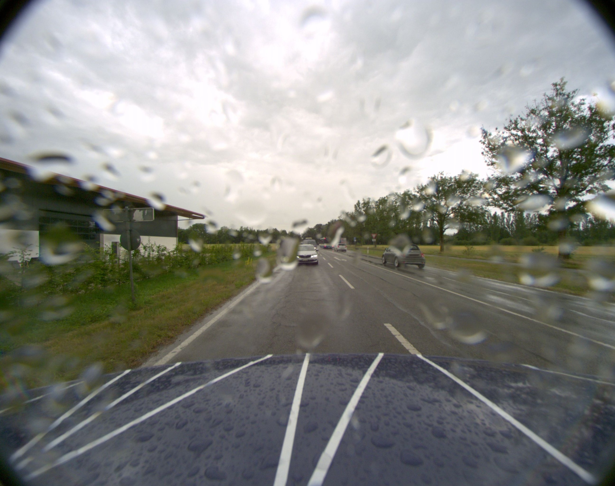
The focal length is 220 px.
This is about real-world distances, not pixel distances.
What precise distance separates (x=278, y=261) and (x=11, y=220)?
71.2ft

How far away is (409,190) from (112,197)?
3737 centimetres

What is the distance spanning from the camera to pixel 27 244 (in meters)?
18.3

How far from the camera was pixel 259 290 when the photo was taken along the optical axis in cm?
764

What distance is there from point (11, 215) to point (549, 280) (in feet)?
117

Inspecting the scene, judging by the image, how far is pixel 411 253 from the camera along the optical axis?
11.4 meters

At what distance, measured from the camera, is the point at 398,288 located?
7.34 meters

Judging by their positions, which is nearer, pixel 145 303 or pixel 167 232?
pixel 145 303

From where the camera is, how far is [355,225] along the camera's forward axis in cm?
5853

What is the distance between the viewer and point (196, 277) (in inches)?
489

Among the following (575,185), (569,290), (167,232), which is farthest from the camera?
(167,232)

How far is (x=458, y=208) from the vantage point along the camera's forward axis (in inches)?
1109

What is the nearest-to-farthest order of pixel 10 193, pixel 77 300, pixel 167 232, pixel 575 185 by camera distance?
pixel 77 300
pixel 575 185
pixel 10 193
pixel 167 232

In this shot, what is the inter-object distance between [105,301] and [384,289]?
30.1 feet

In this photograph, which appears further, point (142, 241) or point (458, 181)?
point (142, 241)

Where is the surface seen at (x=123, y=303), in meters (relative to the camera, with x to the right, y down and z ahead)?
(-5.95, 1.87, 6.93)

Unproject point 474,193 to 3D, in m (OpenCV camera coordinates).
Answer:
(20.52, -6.35, 26.69)

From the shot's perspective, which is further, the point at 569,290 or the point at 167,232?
the point at 167,232

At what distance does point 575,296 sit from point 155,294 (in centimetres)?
1411

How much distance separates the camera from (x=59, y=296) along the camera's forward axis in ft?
20.9

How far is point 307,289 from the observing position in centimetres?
761

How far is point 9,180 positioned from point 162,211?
18162 mm

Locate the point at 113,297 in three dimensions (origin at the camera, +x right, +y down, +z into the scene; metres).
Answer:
(-6.68, 1.79, 7.40)
